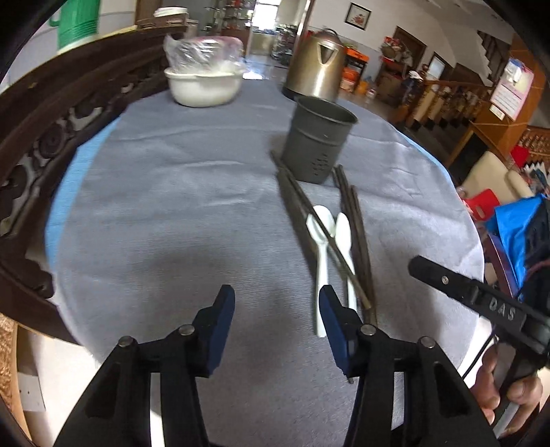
- Is it the case that point (129,121) is closer to the camera than point (294,231)? Return JSON.
- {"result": false}
- Give me the depth of point (393,336). Answer in cm. Return JSON.
- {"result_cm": 17.2}
- How much greater is the camera distance to point (405,186) than to point (107,187) (cm)? Return JSON.
- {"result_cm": 13.1}
- Please give distance of point (405,186) from point (296,176). Answer in cm. Return JSON.
- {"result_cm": 21.9}
- Estimate how far point (107,187) lies from point (393,336) in the physical scene. Answer in cm. Return JSON.
- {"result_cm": 36.2}
